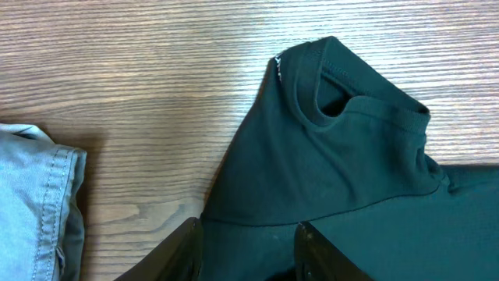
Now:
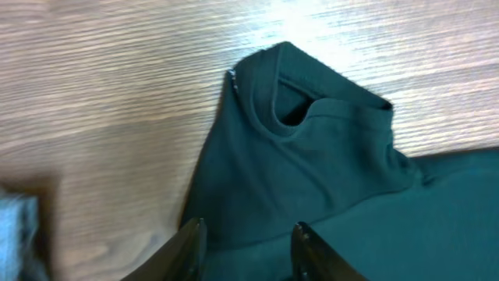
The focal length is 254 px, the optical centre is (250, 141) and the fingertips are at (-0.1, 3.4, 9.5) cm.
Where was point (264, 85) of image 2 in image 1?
[307, 75]
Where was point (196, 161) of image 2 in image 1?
[231, 141]
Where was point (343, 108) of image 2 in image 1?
[378, 108]
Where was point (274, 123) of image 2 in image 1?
[314, 111]
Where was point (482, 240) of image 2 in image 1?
out of view
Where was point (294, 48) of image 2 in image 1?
[339, 43]
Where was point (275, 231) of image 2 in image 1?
[296, 216]
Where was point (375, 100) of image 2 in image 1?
[412, 103]
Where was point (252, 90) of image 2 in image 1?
[296, 79]
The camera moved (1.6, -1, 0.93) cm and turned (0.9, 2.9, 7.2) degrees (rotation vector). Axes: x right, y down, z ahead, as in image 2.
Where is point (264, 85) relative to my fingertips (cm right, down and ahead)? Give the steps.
In image 1: (307, 75)
Lens distortion: small
Corrected for the turn = (307, 75) rotated by (-0.9, -2.9, -7.2) degrees = (285, 74)
Shift in x = 285 - 264 = 21 px
Pixels from centre = 285 - 250 = 35 px
Depth = (focal length × move right - pixels from centre × move ahead) / shift = (254 × 1.6 - 35 × 0.93) / 21 = (406.4 - 32.55) / 21 = 373.85 / 21 = 17.8 cm
Right of the camera = (x - centre x) × depth / focal length = (264 - 250) × 17.8 / 254 = 1.0 cm
Down from the camera = (y - centre y) × depth / focal length = (85 - 141) × 17.8 / 254 = -3.9 cm
From the fingertips = (right, down, depth) - fingertips = (1.0, -3.9, 17.8) - (-0.1, 3.4, 9.5) = (1.1, -7.3, 8.3) cm
Between the fingers? no
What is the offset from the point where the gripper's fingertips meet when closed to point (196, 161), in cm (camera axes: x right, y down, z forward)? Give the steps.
In image 1: (231, 141)
Lens distortion: small
Corrected for the turn = (231, 141) rotated by (-0.9, -2.9, -7.2) degrees = (218, 148)
Shift in x = 218 - 196 = 22 px
Pixels from centre = 218 - 250 = -32 px
Depth = (focal length × move right - pixels from centre × move ahead) / shift = (254 × 1.6 - (-32) × 0.93) / 22 = (406.4 - (-29.76)) / 22 = 436.16 / 22 = 19.8 cm
Right of the camera = (x - centre x) × depth / focal length = (196 - 250) × 19.8 / 254 = -4.2 cm
Down from the camera = (y - centre y) × depth / focal length = (161 - 141) × 19.8 / 254 = 1.6 cm
From the fingertips = (right, down, depth) - fingertips = (-4.2, 1.6, 19.8) - (-0.1, 3.4, 9.5) = (-4.1, -1.8, 10.3) cm
Between the fingers? no
